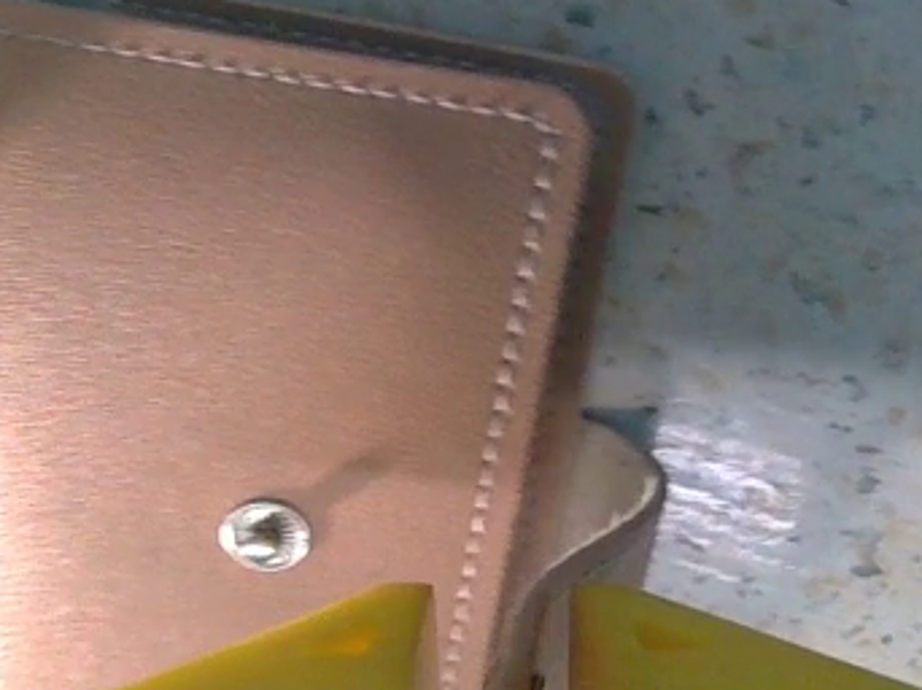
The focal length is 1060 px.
1. Sharing only one half of the picture, right or left, which half would mostly leave out the round metal snap?
right
2. Starting from the centre of the picture, which direction leads away from the round metal snap, right or left?
right
